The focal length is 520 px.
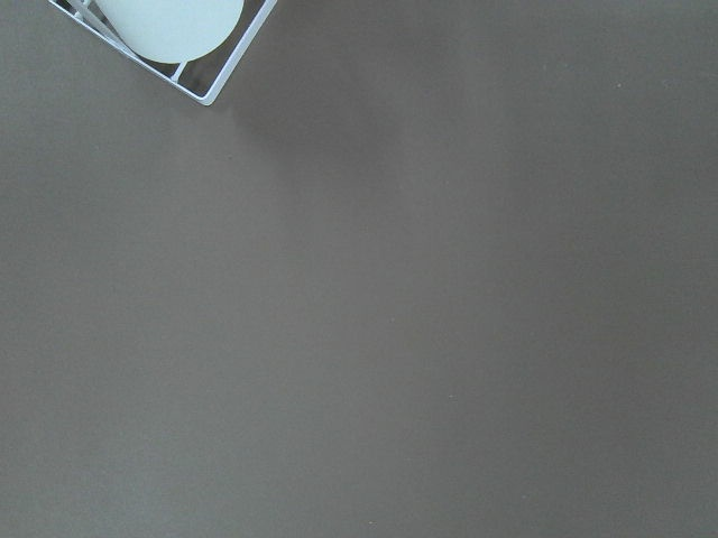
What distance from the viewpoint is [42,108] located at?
37.2 centimetres

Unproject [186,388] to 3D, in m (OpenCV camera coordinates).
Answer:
(-0.124, 0.083, 0.374)

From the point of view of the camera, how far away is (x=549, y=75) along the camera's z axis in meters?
0.38

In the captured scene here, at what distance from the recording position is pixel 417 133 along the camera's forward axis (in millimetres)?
374

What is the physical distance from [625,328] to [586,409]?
6.5cm

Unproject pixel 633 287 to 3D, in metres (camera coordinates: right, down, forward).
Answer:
(0.197, 0.011, 0.376)

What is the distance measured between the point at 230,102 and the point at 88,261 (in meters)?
0.15

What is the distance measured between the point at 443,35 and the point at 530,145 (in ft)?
0.33

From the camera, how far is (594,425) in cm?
37.6

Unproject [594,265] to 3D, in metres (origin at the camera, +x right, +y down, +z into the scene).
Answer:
(0.169, -0.005, 0.375)

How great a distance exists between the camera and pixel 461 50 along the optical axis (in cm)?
37.4

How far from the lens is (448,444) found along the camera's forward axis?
1.232 feet

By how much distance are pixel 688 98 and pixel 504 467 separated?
0.980 feet

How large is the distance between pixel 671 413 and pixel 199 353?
34.3cm

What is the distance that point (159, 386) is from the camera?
374 millimetres

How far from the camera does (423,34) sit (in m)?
0.37

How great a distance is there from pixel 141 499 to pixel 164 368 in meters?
0.10

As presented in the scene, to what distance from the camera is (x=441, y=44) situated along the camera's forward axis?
0.37 m
